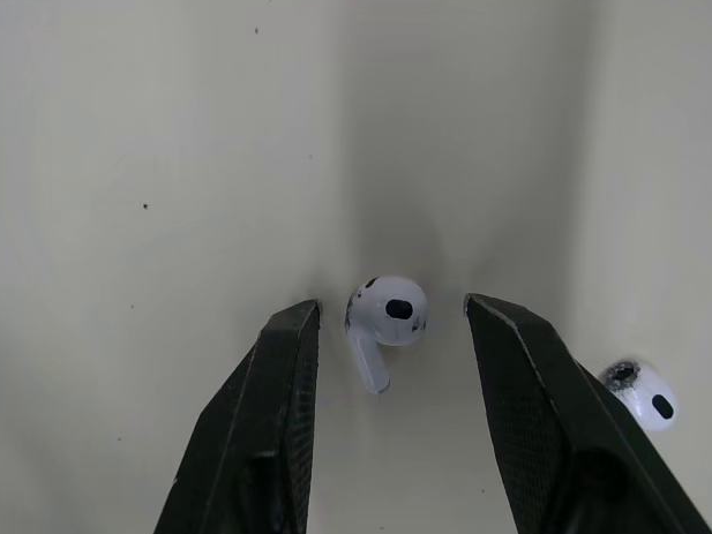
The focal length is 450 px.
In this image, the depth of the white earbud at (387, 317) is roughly 0.10 metres.
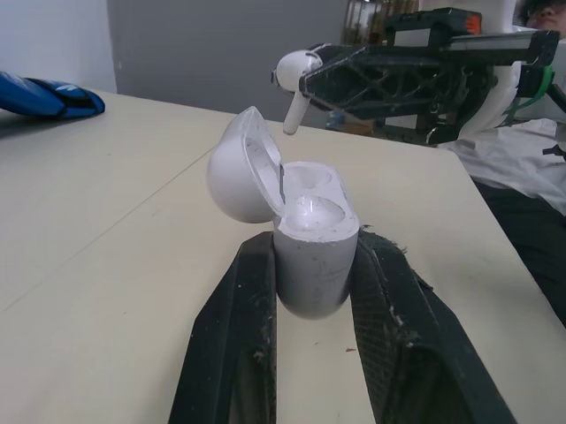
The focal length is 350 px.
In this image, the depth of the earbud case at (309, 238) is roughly 0.08 metres.
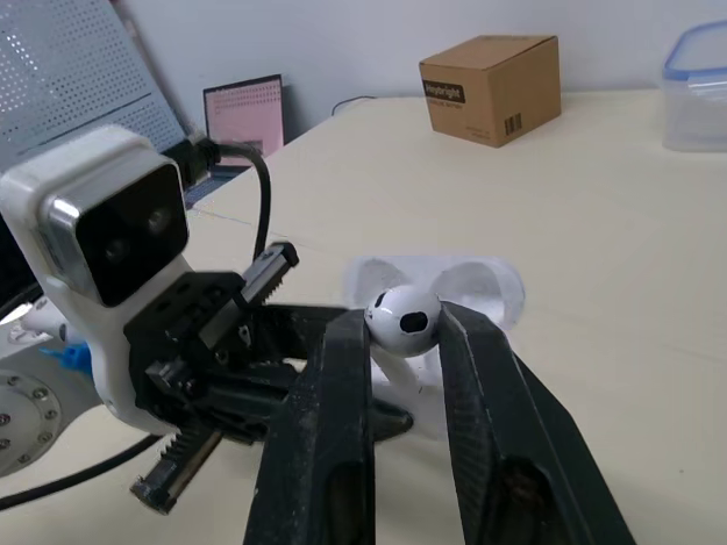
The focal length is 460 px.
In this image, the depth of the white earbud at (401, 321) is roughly 0.09 metres.
